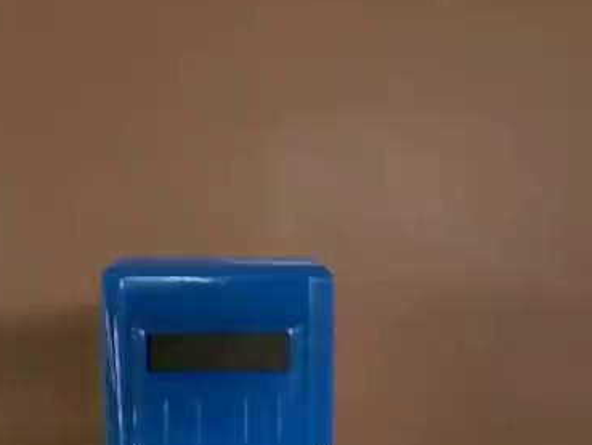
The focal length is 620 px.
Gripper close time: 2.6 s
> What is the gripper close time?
2.6 s
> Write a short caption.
A glossy blue object with a dark rectangular panel against a plain brown surface.
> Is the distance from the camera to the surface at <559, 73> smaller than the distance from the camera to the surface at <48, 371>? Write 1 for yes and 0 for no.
0
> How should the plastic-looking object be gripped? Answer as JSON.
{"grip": "by its two sides", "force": "gentle", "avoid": "pressing on the dark rectangle"}
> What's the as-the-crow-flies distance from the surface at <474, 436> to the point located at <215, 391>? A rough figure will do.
Around 22 centimetres
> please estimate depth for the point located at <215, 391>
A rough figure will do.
Around 13 centimetres
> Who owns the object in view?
Can't tell from the photo.
